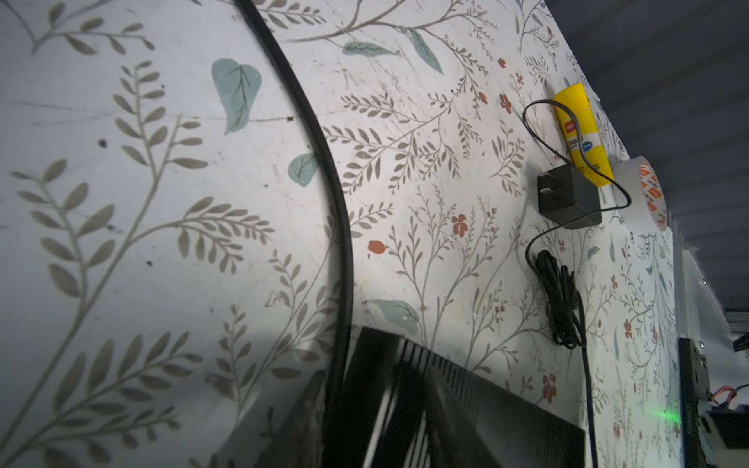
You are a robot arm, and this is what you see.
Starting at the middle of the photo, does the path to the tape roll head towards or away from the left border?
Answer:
Away from
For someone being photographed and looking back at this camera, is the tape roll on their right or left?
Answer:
Left
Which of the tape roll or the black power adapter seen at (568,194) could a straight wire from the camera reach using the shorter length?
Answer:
The black power adapter
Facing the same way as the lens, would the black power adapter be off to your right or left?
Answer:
Right
